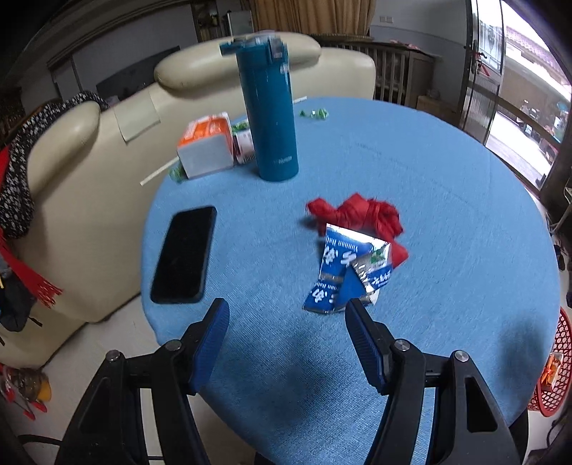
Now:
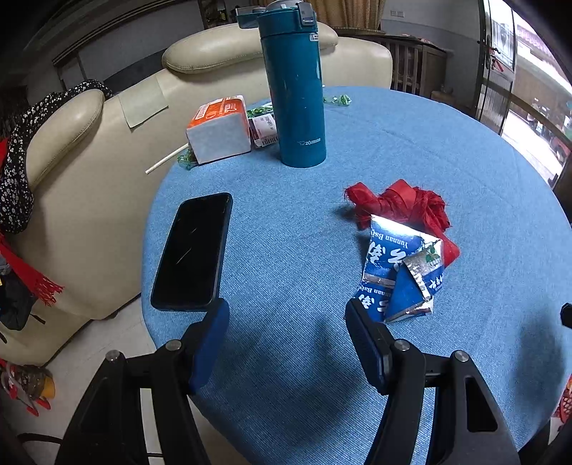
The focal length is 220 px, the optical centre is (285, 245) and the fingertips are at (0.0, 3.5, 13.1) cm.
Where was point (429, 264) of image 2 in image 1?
[373, 265]
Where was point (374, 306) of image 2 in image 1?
[327, 298]
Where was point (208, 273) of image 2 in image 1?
[197, 272]
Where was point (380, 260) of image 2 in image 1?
[334, 261]
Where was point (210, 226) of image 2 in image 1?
[197, 234]
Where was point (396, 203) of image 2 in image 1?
[350, 213]
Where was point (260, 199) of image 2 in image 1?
[239, 211]
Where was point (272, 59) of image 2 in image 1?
[248, 87]
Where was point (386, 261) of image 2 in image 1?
[339, 262]
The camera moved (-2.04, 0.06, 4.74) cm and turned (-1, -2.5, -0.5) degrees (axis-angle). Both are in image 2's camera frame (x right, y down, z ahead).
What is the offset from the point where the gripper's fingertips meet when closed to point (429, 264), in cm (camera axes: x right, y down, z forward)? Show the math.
Match in image 1: (373, 265)
Lens distortion: too large to triangulate
Depth ~ 14.5 cm
Right of the camera ~ 11.3 cm
Down from the camera ~ 1.5 cm
From the fingertips = (right, down, depth) - fingertips = (11.3, 1.5, 14.5) - (0.0, 3.5, 13.1) = (11.3, -2.0, 1.4) cm
Would closing now pinch that exact spot? no
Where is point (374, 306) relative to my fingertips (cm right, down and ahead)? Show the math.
Match in image 1: (327, 298)
Lens distortion: too large to triangulate
Depth ~ 15.2 cm
Right of the camera ~ 6.8 cm
Down from the camera ~ 4.6 cm
From the fingertips = (right, down, depth) - fingertips = (6.8, 4.6, 15.2) - (0.0, 3.5, 13.1) = (6.8, 1.1, 2.1) cm
Would closing now pinch that exact spot? no
